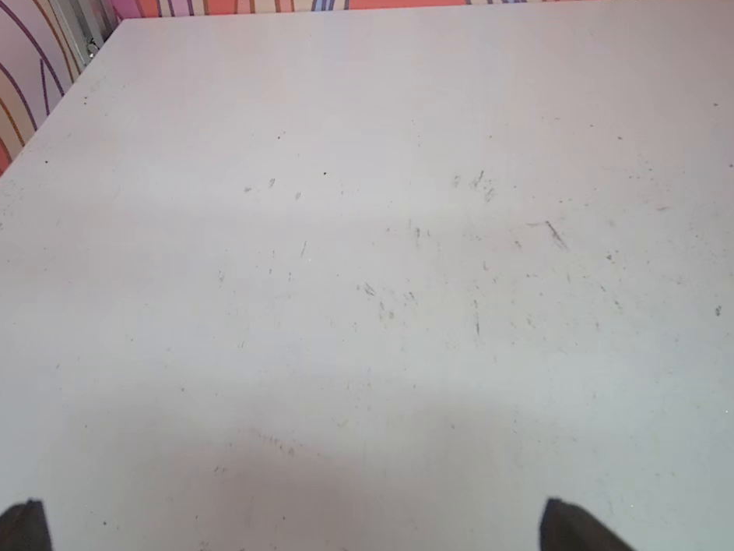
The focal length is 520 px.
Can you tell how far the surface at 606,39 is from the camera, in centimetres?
34.2 centimetres

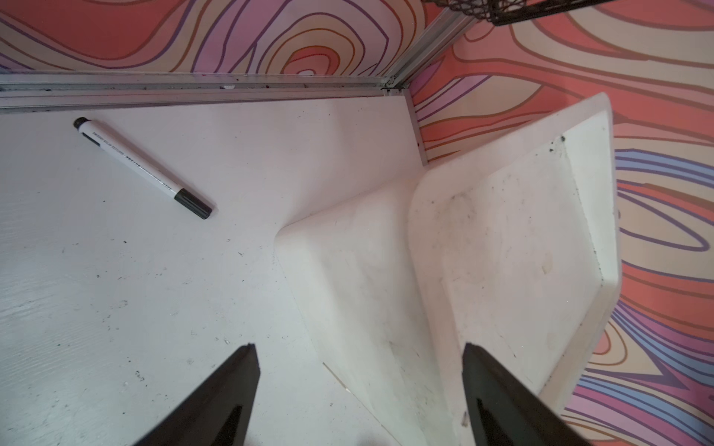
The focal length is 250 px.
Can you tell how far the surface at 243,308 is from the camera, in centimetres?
31.3 centimetres

